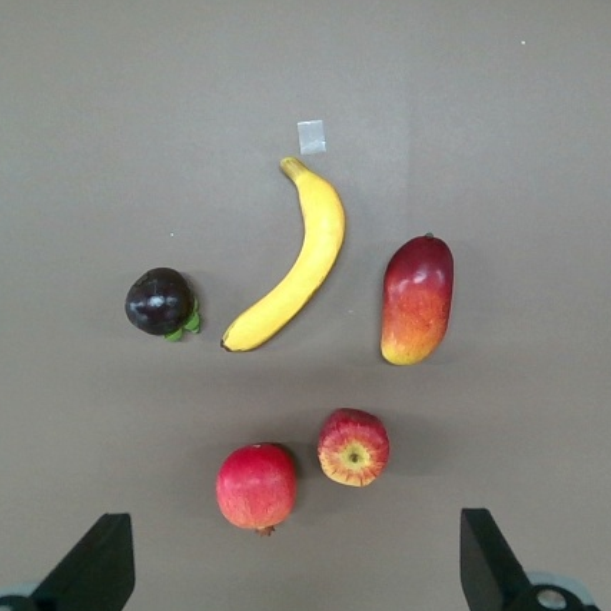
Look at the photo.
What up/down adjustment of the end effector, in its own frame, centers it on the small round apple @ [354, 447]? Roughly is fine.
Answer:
down 9 cm
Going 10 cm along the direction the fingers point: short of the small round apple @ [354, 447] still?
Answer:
yes
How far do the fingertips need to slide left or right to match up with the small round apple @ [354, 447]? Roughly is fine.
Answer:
right 3 cm
